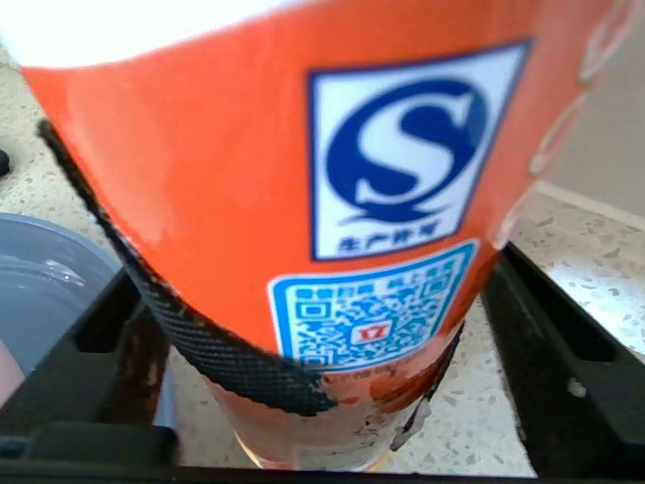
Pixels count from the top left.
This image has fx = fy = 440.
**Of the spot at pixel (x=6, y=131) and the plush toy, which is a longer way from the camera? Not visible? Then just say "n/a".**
n/a

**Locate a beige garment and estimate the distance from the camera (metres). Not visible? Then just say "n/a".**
n/a

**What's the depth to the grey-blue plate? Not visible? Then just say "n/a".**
The grey-blue plate sits about 0.172 meters away.

